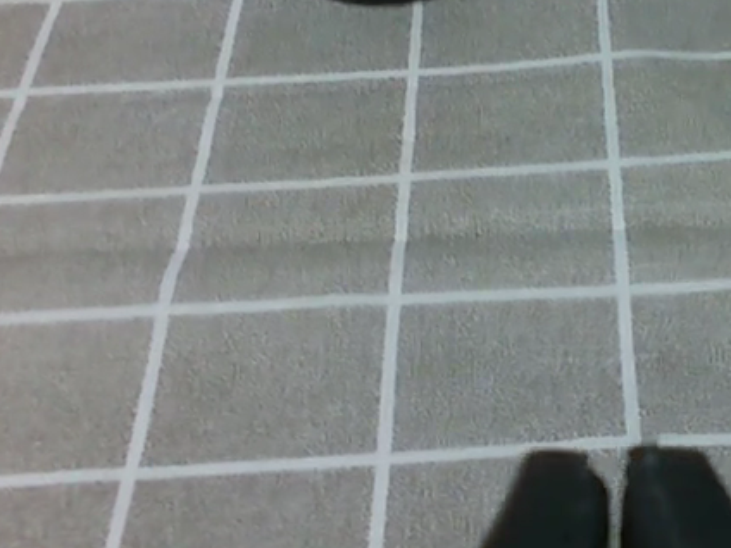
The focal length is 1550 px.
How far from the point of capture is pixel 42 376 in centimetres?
32.0

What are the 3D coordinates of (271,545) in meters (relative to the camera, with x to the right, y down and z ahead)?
(-0.016, 0.048, 0.285)

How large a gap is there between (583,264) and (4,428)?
0.386ft

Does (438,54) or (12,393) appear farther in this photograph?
(438,54)

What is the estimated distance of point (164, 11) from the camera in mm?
403

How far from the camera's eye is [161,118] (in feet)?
1.223

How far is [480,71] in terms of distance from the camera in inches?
14.64

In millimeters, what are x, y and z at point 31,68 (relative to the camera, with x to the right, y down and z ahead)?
(-80, -51, 393)

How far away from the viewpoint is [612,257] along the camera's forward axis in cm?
32.4

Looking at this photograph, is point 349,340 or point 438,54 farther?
point 438,54

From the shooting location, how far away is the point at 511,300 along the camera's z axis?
31.9cm

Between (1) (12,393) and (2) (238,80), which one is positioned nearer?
(1) (12,393)

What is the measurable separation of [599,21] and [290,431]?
14.1 cm

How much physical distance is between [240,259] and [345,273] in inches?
0.91

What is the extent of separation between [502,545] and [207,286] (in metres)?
0.238

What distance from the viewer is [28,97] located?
0.384 metres

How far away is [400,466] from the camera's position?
0.293 metres

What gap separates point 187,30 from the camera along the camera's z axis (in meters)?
0.397

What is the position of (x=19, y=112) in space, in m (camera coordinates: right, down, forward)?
(-0.081, -0.038, 0.381)

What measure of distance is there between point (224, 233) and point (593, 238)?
7.9 cm
